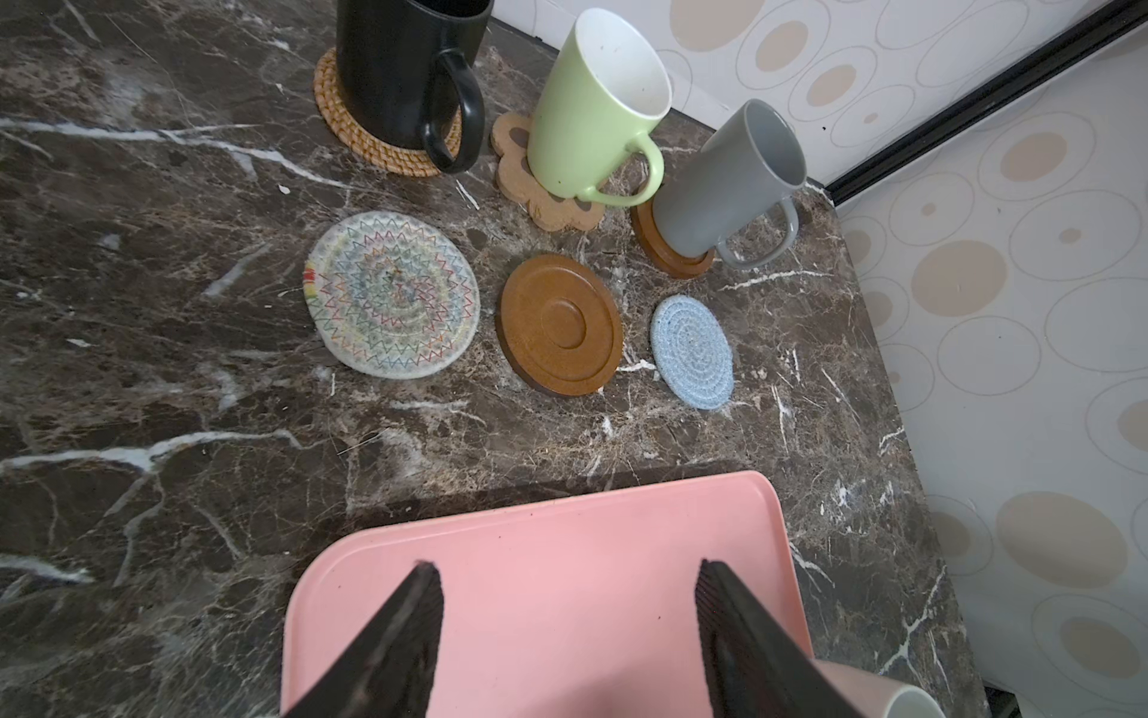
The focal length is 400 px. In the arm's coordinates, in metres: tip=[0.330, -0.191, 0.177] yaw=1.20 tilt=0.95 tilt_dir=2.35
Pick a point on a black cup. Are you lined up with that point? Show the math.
Black cup: pixel (408, 46)
Going straight down, the gripper lands at: (418, 556)
Error right in the image: about -0.054 m
Error up in the image: about 0.250 m
Image right, in the arm's axes = (cos(yaw), sin(yaw)) = (cos(1.20), sin(1.20)) = (0.362, 0.932)
Image up, in the arm's axes = (-sin(yaw), cos(yaw)) = (-0.932, 0.362)
Move = error right * image right + error up * image up = -0.054 * (0.362, 0.932) + 0.250 * (-0.932, 0.362) = (-0.253, 0.040) m
New position = tip + move = (0.330, -0.191) + (-0.253, 0.040) = (0.077, -0.151) m
Length of the move = sqrt((-0.253)^2 + 0.040^2) = 0.256 m
Lined up (within 0.02 m)? 0.256 >= 0.02, so no
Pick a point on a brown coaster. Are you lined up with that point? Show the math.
Brown coaster: pixel (556, 213)
Going straight down, the gripper lands at: (418, 556)
Error right in the image: about 0.080 m
Error up in the image: about 0.250 m
Image right, in the arm's axes = (cos(yaw), sin(yaw)) = (cos(1.20), sin(1.20)) = (0.362, 0.932)
Image up, in the arm's axes = (-sin(yaw), cos(yaw)) = (-0.932, 0.362)
Move = error right * image right + error up * image up = 0.080 * (0.362, 0.932) + 0.250 * (-0.932, 0.362) = (-0.204, 0.165) m
New position = tip + move = (0.330, -0.191) + (-0.204, 0.165) = (0.126, -0.026) m
Length of the move = sqrt((-0.204)^2 + 0.165^2) = 0.262 m
Lined up (within 0.02 m)? 0.262 >= 0.02, so no
